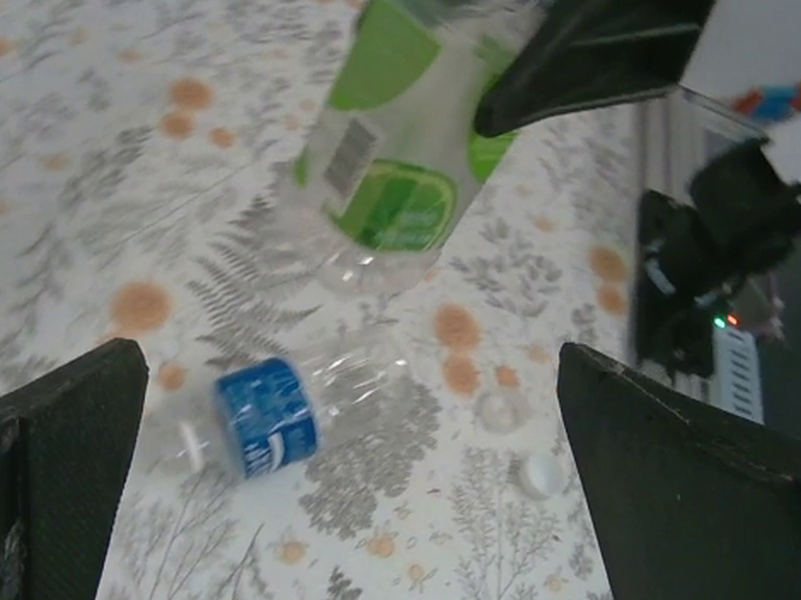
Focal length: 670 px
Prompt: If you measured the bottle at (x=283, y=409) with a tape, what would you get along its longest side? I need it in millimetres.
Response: 184 millimetres

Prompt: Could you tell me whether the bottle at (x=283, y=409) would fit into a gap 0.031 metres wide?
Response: no

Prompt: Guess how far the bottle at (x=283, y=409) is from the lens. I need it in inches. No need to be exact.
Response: 15 inches

